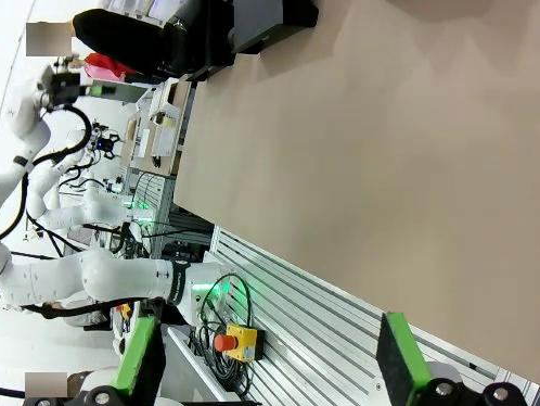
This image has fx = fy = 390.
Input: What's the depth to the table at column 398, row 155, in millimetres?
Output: approx. 420 mm
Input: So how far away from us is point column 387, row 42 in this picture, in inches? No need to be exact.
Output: approx. 18 in
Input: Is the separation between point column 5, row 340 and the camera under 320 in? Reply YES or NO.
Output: YES
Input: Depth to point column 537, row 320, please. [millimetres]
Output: approx. 246 mm
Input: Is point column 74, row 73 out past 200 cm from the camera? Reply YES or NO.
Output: NO
